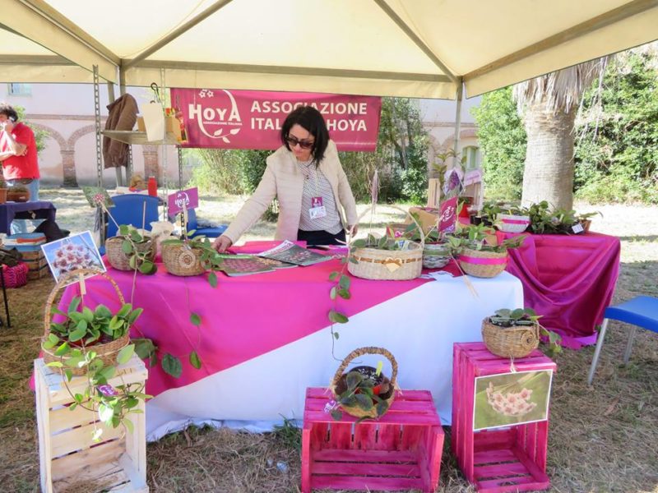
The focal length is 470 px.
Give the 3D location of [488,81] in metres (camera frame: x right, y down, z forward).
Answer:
(1.23, -1.27, 3.64)

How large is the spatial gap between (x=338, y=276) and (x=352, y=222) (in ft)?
3.49

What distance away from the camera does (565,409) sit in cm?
233

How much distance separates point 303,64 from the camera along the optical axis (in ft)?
13.2

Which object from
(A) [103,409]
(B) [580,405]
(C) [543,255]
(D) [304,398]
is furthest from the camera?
(C) [543,255]

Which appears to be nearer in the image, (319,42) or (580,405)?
(580,405)

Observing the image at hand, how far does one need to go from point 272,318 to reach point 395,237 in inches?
25.6

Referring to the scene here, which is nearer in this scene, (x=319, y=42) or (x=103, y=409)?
(x=103, y=409)

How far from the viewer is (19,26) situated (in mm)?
2361

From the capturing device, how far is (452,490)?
1.68 metres

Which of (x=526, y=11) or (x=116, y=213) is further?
(x=116, y=213)

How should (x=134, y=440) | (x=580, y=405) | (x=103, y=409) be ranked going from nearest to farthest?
(x=103, y=409) → (x=134, y=440) → (x=580, y=405)

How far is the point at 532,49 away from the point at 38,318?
3842mm

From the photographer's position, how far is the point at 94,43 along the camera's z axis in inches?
126

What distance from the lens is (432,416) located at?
165 cm

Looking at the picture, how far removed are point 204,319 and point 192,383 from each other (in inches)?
11.4

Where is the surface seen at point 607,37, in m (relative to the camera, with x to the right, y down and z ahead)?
(1.44, -1.08, 2.45)

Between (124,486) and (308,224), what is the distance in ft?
5.10

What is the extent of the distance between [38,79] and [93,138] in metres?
10.5

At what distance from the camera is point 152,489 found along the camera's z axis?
170cm

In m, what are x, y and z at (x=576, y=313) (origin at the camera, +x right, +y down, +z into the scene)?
(1.65, 0.45, 3.17)

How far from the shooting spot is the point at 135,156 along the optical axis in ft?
43.0

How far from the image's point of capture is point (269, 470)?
1.81 m
